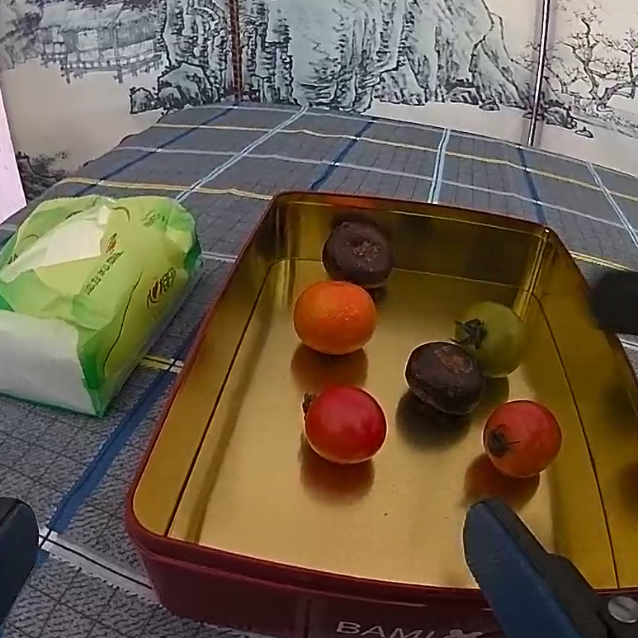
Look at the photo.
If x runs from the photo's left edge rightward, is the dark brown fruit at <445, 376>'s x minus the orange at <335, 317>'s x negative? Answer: No.
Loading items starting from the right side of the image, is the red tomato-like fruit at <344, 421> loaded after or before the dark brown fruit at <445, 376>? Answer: After.
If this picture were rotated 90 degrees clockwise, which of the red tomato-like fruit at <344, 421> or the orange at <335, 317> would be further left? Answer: The red tomato-like fruit.
